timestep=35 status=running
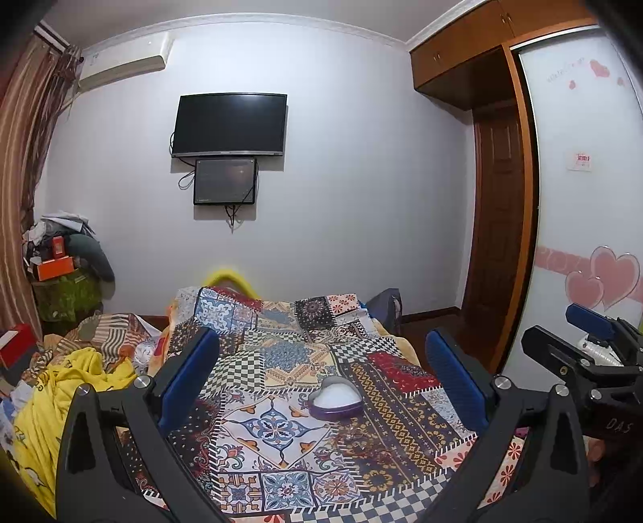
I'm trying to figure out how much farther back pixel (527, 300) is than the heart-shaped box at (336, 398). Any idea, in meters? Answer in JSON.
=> {"result_m": 0.519}
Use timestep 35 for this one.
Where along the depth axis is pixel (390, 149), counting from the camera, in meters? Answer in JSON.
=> {"result_m": 1.692}
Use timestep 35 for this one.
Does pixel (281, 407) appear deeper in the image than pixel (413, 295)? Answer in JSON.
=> {"result": false}
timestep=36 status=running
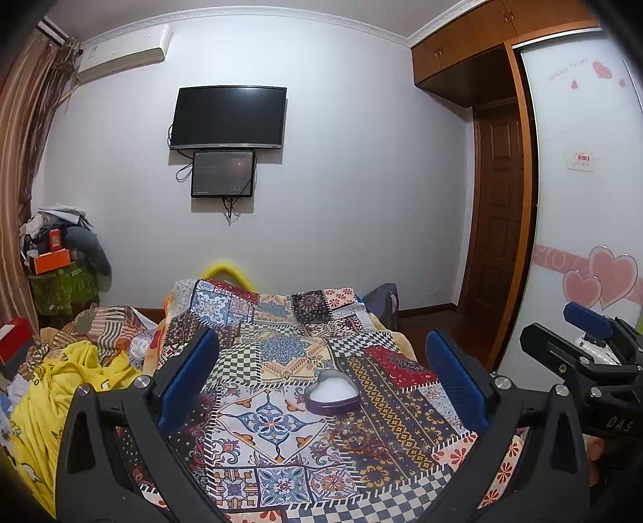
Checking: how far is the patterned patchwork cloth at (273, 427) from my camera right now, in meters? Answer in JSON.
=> {"result_m": 0.332}
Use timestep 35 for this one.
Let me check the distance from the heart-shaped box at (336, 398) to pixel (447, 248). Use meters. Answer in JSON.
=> {"result_m": 1.988}
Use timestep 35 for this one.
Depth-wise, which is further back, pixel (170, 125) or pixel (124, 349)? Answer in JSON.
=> {"result": "pixel (170, 125)"}
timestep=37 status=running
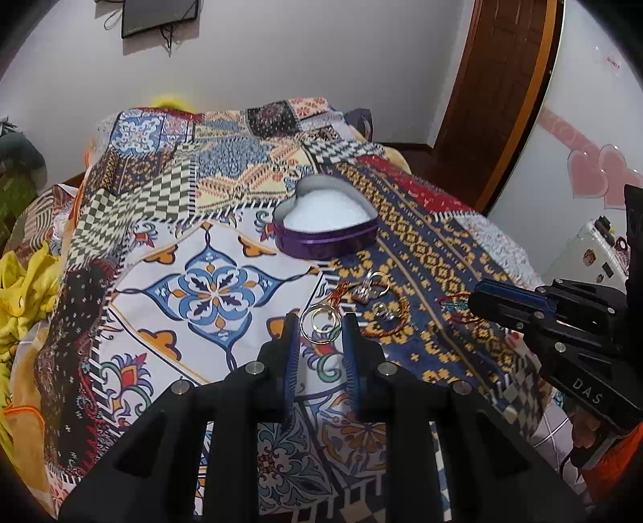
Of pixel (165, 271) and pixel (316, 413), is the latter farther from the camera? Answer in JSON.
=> {"result": false}
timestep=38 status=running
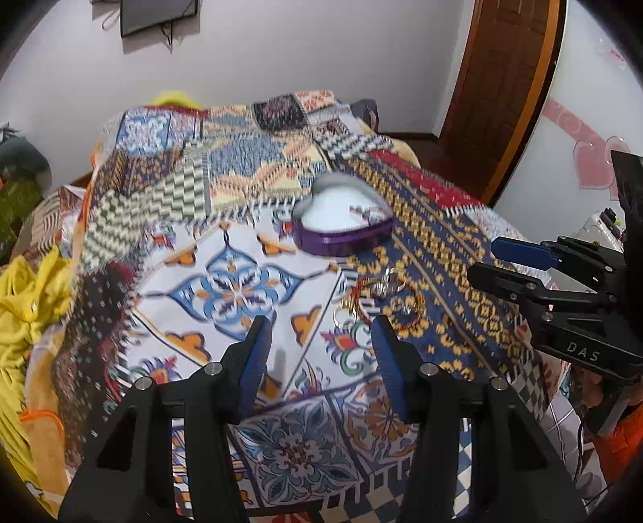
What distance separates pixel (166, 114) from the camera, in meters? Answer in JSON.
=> {"result_m": 0.447}
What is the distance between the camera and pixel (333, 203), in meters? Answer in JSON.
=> {"result_m": 0.258}
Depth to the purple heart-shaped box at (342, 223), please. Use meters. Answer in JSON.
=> {"result_m": 0.235}
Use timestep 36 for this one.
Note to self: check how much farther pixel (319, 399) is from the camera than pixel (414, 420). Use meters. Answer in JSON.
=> {"result_m": 0.060}
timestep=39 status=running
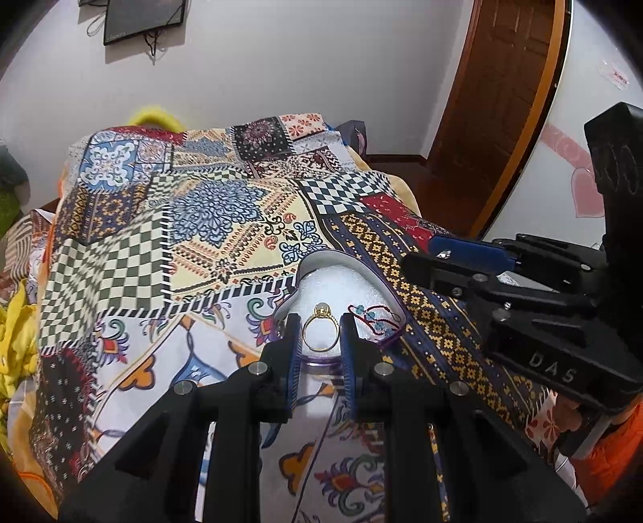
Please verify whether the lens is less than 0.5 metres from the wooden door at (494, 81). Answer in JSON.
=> {"result": false}
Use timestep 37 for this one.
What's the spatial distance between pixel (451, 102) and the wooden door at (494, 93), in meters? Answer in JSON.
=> {"result_m": 0.450}
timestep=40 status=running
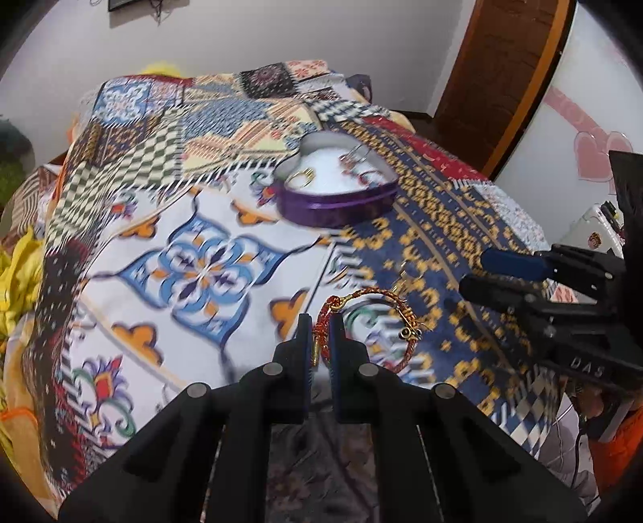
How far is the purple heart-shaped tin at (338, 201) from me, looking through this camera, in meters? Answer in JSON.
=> {"result_m": 0.173}
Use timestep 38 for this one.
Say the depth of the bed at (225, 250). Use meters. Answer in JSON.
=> {"result_m": 0.230}
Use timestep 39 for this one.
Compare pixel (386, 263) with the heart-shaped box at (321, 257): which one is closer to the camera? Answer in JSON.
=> {"result": "heart-shaped box at (321, 257)"}
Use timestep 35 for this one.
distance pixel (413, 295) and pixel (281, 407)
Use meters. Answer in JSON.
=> {"result_m": 1.833}
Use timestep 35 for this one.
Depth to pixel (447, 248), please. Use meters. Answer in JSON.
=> {"result_m": 2.029}
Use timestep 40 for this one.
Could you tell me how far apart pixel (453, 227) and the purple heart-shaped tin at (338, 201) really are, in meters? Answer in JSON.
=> {"result_m": 0.110}
